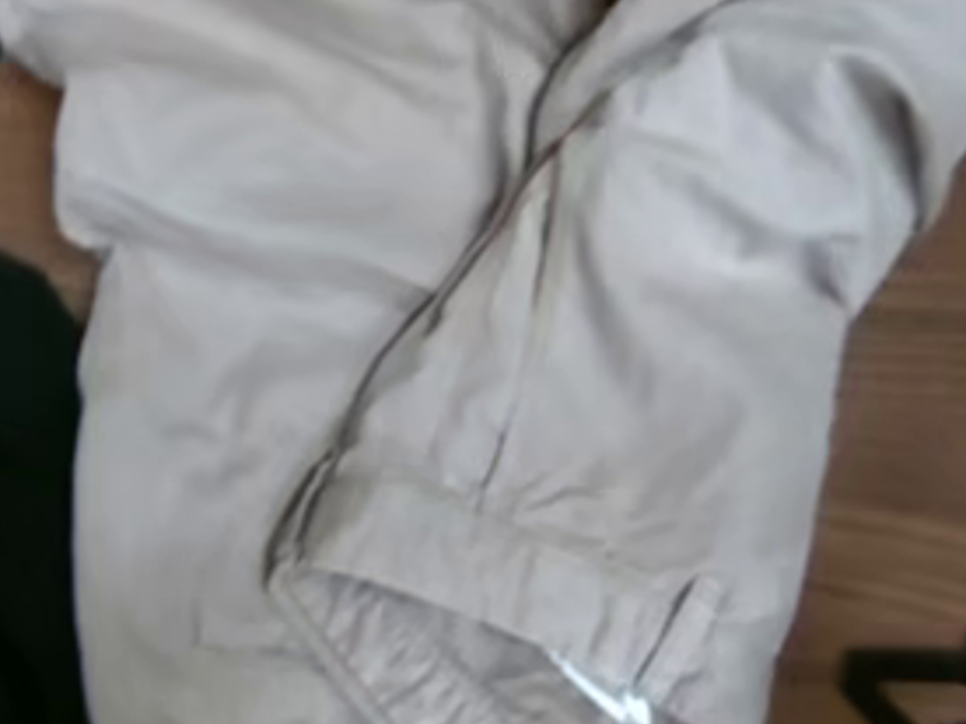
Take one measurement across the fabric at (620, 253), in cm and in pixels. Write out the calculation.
Real span ≈ 35.6 cm
Opposite edges: (83, 357), (942, 191)
Apparent span = sqrt((942 - 83)^2 + (357 - 191)^2) = 875 px
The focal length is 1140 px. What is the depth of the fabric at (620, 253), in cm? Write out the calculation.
Depth = focal length * real span / apparent span = 1140 * 35.6 / 875 = 46.4 cm
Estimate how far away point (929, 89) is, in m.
0.47
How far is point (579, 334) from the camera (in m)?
0.45
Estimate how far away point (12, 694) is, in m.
0.43
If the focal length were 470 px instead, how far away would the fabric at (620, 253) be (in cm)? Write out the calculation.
Depth = focal length * real span / apparent span = 470 * 35.6 / 875 = 19.1 cm
